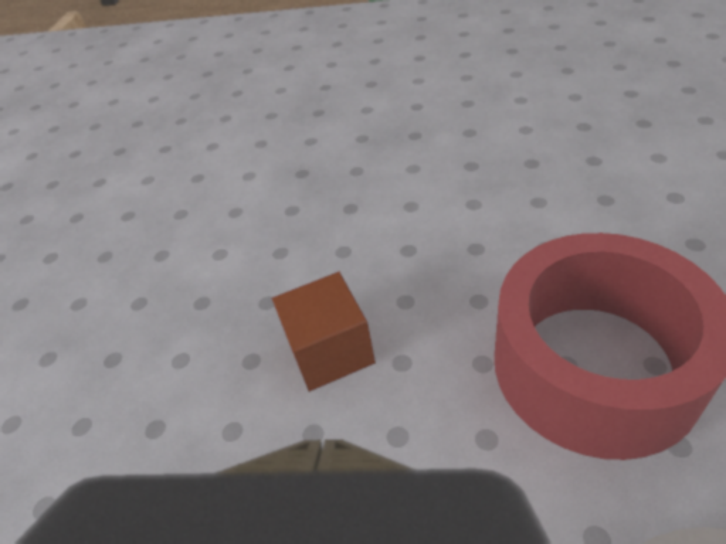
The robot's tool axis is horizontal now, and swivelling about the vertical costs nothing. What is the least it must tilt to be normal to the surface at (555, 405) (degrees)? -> 0
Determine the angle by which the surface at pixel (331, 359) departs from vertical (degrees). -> 0
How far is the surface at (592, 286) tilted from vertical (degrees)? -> 0
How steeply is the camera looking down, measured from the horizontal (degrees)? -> 47
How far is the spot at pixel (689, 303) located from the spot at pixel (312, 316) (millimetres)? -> 183
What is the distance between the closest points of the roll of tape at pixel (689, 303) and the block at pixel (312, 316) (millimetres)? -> 65
